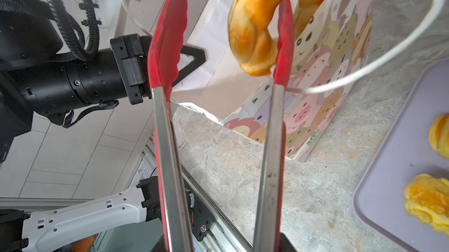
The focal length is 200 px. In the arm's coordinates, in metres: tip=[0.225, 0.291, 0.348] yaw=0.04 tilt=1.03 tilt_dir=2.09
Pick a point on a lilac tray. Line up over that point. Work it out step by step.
Lilac tray: at (393, 170)
Where the gripper would land: (219, 245)
Error right in the image: about 0.091 m
Error up in the image: about 0.075 m
Image right, in the arm's axes = (cos(yaw), sin(yaw)) = (cos(0.04), sin(0.04)) = (0.999, 0.040)
Image up, in the arm's axes = (-sin(yaw), cos(yaw)) = (-0.040, 0.999)
Move = error right * image right + error up * image up = 0.091 * (0.999, 0.040) + 0.075 * (-0.040, 0.999) = (0.088, 0.079) m
New position = tip + move = (0.225, 0.291) + (0.088, 0.079) = (0.313, 0.370) m
Length of the move = sqrt(0.088^2 + 0.079^2) = 0.118 m
Lined up to begin with (within 0.02 m)? 0.118 >= 0.02, so no
